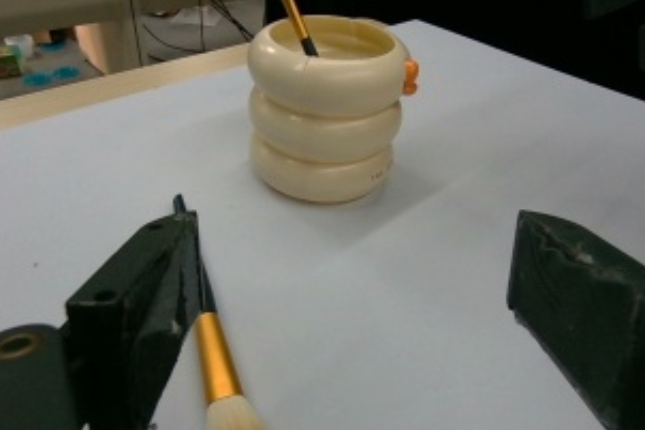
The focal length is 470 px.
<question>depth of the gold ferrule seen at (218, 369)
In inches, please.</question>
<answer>8.1</answer>
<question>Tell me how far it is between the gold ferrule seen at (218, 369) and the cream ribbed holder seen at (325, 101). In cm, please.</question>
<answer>15.1</answer>
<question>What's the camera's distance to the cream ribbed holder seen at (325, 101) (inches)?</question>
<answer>10.3</answer>
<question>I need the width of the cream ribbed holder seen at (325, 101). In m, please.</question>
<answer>0.095</answer>
